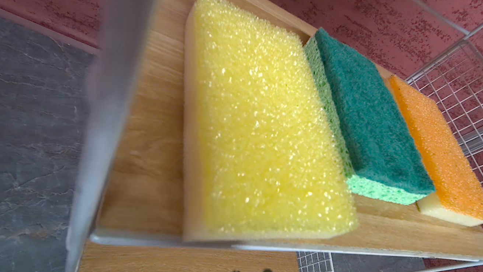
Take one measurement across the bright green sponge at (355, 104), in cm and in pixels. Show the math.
Actual span: about 12.7 cm
Edge pixels: (321, 29), (399, 203)
Span in pixels = sqrt((399 - 321)^2 + (203 - 29)^2) = 191 px
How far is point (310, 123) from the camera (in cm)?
12.2
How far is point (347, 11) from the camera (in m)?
0.37
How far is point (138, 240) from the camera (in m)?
0.08
